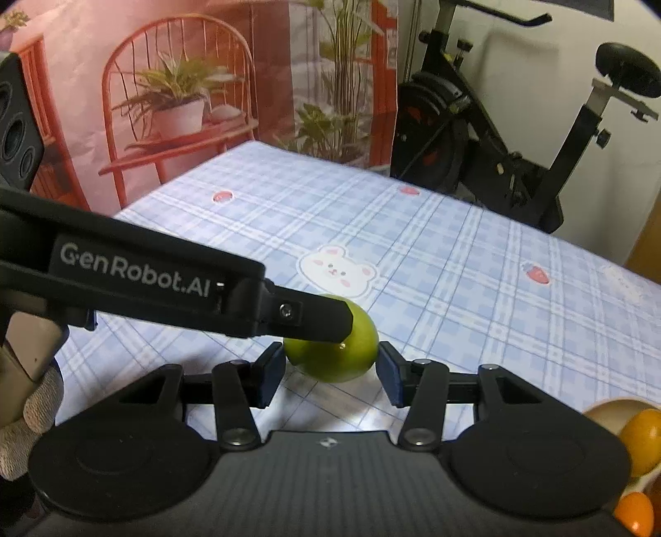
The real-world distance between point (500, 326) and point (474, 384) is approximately one hundred thirty-nine millimetres.
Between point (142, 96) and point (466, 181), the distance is one thousand sixty-nine millimetres.
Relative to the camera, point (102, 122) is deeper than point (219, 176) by one hundred fifty-five millimetres.
